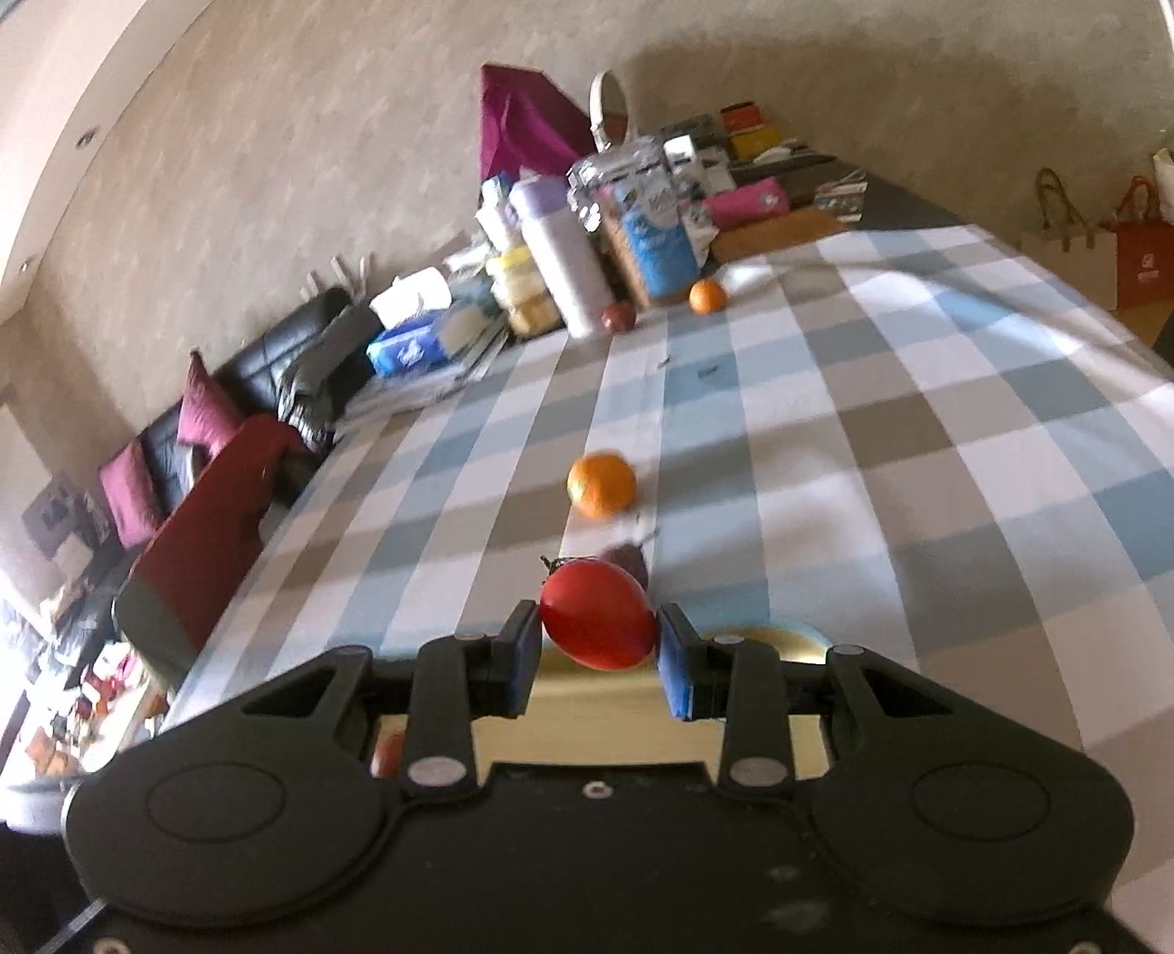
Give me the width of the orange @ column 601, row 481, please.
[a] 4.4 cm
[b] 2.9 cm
[a] 4.4 cm
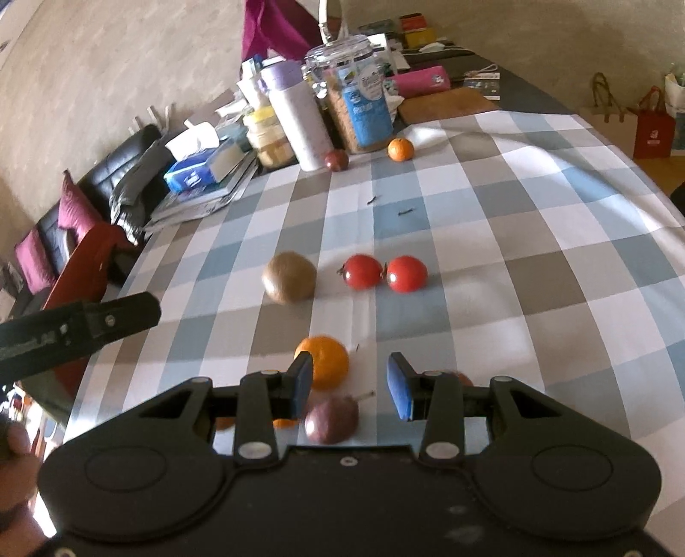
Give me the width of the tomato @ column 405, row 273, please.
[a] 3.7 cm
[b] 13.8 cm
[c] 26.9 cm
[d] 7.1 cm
[a] 3.7 cm
